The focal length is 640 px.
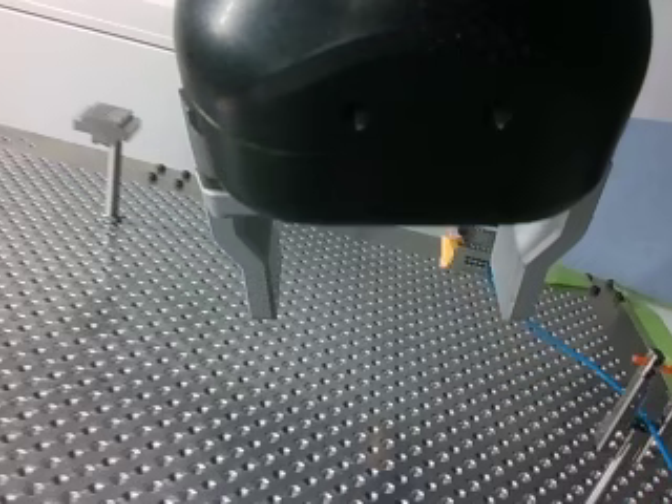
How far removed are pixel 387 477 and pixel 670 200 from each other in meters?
0.731

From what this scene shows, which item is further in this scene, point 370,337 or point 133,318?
point 370,337

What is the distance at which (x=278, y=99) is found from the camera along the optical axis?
0.078 metres

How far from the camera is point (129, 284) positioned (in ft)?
1.778

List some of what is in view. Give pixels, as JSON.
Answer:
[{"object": "blue cable", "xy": [570, 351]}]

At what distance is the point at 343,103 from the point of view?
0.077 metres

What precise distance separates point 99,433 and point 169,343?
0.103 meters

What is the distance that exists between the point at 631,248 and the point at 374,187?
2.837ft

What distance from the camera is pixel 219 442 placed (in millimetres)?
411

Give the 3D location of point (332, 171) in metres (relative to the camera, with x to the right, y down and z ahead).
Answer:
(0.000, -0.011, 0.085)

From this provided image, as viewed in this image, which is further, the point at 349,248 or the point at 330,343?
the point at 349,248

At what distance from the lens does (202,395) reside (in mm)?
445

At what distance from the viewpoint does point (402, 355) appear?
0.543 m

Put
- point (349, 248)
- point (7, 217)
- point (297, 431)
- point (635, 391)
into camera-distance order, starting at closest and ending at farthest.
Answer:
point (635, 391)
point (297, 431)
point (7, 217)
point (349, 248)

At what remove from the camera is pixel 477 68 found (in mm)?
74

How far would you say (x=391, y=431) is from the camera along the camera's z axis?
1.498 ft

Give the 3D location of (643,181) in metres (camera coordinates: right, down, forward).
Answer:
(0.467, -0.107, 0.971)

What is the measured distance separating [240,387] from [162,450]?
80mm
